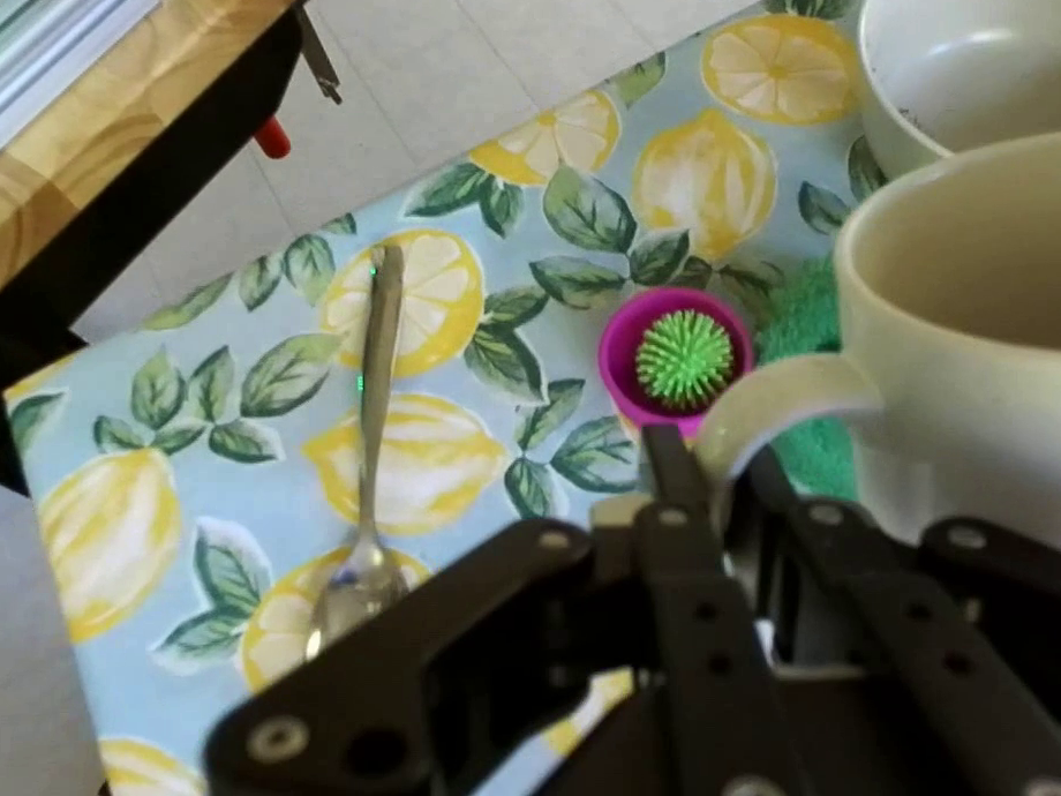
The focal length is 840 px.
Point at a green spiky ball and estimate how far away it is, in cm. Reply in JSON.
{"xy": [684, 353], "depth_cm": 32.8}
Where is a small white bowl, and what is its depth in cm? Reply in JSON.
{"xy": [1013, 50], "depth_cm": 39.4}
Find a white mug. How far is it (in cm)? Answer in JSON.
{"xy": [1053, 382], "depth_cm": 11.2}
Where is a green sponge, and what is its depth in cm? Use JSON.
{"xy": [803, 330], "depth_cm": 32.2}
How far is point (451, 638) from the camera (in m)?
0.098
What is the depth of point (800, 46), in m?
0.431
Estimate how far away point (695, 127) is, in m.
0.416
